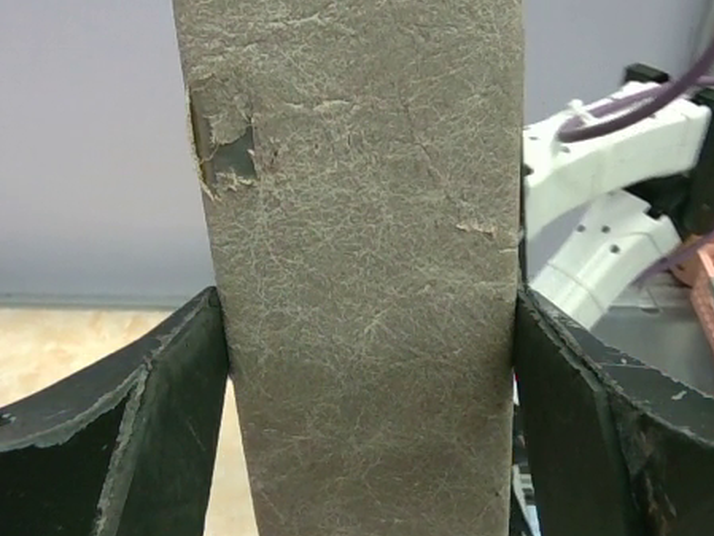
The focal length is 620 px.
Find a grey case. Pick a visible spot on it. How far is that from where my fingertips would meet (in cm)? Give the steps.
Where the fingertips would meet: pixel (374, 307), depth ≈ 14.9 cm
Grey case: pixel (353, 43), depth ≈ 11.3 cm
Ahead = object depth − fingertip depth = 11.3 − 14.9 = -3.6 cm
Right of the fingertips ≈ -0.4 cm
Down from the fingertips ≈ -5.2 cm
Straight-line distance = √(ahead² + right² + down²) = √((-3.6)² + (-0.4)² + (-5.2)²) = 6.3 cm
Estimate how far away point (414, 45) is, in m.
0.11
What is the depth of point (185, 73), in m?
0.12
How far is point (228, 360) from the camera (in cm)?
13.2
